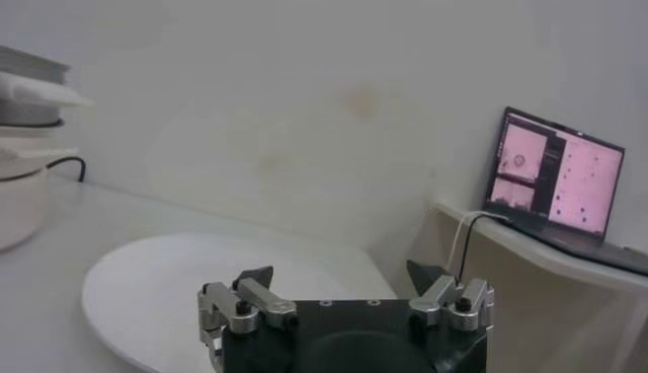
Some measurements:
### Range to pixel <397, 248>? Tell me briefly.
0.811 metres or so.

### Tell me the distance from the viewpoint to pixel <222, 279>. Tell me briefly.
Around 0.455 metres.

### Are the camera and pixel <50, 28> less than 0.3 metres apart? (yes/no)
No.

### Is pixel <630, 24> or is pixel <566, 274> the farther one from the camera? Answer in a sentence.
Pixel <630, 24> is the farther one.

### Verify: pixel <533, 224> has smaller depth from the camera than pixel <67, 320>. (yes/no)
No.

